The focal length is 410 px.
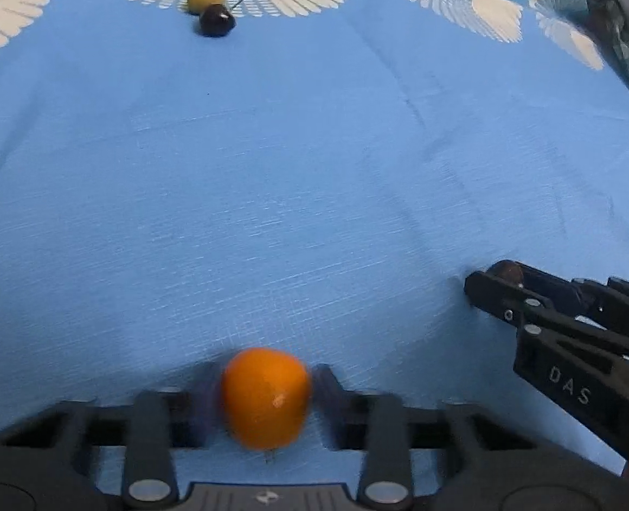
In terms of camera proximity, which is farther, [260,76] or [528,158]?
[528,158]

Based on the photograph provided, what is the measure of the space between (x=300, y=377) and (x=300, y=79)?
205 mm

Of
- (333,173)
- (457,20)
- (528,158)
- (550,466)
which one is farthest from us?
(457,20)

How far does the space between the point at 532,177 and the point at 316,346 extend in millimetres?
237

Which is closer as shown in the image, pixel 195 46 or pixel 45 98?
pixel 45 98

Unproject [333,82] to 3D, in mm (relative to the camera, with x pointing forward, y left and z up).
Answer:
(268, -16, 122)

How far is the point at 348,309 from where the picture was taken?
0.19 meters

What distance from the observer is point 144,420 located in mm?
81

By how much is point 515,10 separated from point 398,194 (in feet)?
1.64

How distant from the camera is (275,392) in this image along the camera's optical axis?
129 mm

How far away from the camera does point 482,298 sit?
19.8 centimetres

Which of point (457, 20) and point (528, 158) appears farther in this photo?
point (457, 20)

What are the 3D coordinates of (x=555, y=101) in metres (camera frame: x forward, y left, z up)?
(0.382, -0.283, 0.179)

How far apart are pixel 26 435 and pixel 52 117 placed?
0.20 m

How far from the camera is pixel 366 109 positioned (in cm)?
26.4

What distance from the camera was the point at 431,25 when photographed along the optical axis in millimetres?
364

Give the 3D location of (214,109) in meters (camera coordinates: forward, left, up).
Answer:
(0.225, 0.058, 0.088)

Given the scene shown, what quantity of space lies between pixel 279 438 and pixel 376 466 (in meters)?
0.07

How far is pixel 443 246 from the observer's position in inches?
9.01

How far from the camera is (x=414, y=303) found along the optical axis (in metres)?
0.20

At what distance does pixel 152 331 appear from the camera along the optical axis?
0.16 metres

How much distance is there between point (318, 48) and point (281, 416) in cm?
26.5

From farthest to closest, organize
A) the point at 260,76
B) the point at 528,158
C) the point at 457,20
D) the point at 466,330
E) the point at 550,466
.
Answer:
the point at 457,20 → the point at 528,158 → the point at 260,76 → the point at 466,330 → the point at 550,466
